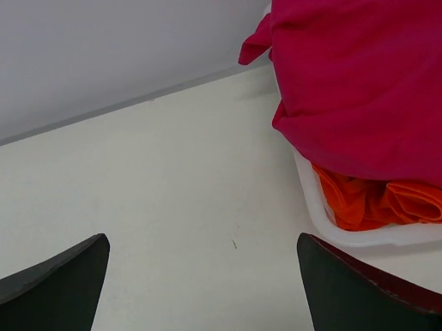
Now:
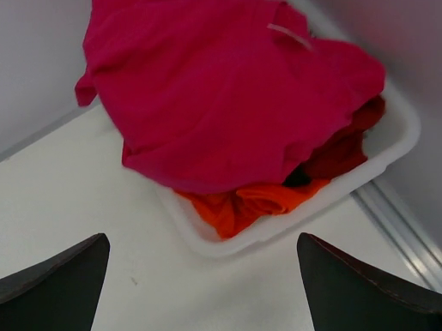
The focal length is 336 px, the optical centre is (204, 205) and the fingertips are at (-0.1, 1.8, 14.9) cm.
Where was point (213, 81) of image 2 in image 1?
[406, 57]
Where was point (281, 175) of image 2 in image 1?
out of view
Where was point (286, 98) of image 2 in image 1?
out of view
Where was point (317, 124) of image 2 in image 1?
out of view
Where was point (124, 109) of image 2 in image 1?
[295, 68]
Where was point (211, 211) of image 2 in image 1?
[344, 199]
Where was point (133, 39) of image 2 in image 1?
out of view
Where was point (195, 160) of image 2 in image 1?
[355, 137]
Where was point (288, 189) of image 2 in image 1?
out of view
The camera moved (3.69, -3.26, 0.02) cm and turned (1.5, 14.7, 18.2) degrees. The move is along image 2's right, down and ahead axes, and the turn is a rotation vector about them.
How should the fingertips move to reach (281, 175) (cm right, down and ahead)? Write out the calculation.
Match in image 1: out of view, so can't triangulate
Depth by eye ≈ 29.1 cm
Right of the camera = (x − centre x) × depth ÷ focal length = (281 − 204) × 29.1 ÷ 336 = 6.7 cm
Down from the camera = (y − centre y) × depth ÷ focal length = (175 − 205) × 29.1 ÷ 336 = -2.6 cm
Offset = (right, down, depth) − fingertips = (6.7, -2.6, 29.1) − (-0.1, 1.8, 14.9) = (6.8, -4.4, 14.2) cm
If I closed now, would that point be between the fingertips? no
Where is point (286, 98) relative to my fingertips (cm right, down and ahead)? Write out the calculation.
Match in image 1: out of view, so can't triangulate
Depth by eye ≈ 27.1 cm
Right of the camera = (x − centre x) × depth ÷ focal length = (286 − 204) × 27.1 ÷ 336 = 6.6 cm
Down from the camera = (y − centre y) × depth ÷ focal length = (98 − 205) × 27.1 ÷ 336 = -8.6 cm
Offset = (right, down, depth) − fingertips = (6.6, -8.6, 27.1) − (-0.1, 1.8, 14.9) = (6.7, -10.4, 12.2) cm
If I closed now, would that point be between the fingertips? no
